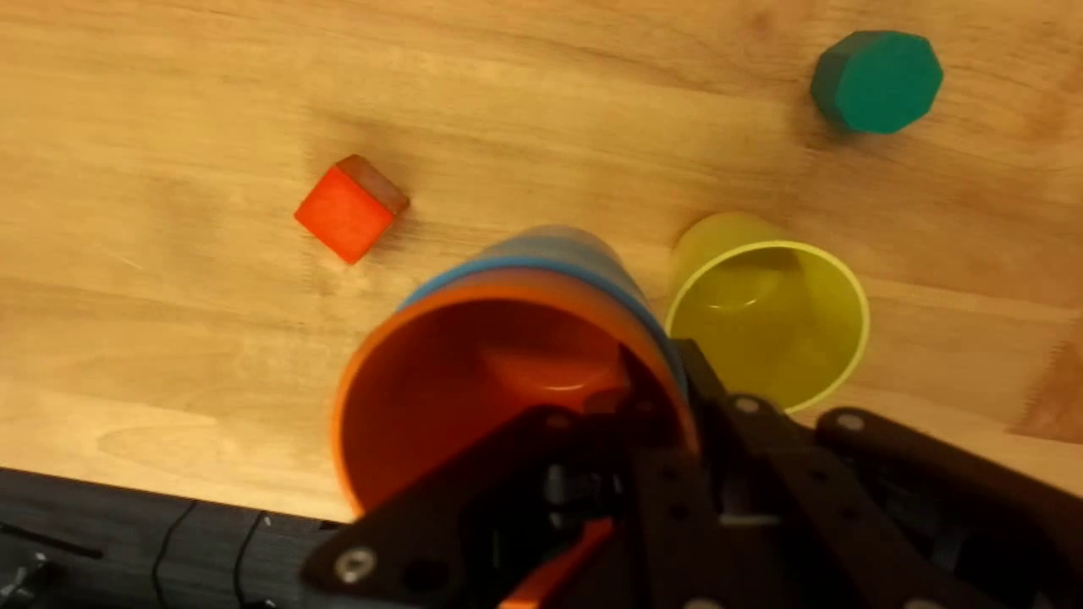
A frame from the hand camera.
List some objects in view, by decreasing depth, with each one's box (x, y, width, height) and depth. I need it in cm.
yellow cup: [664, 212, 206, 201]; 29.9 cm
red cube: [294, 155, 115, 109]; 29.7 cm
green octagonal block: [811, 31, 132, 103]; 24.6 cm

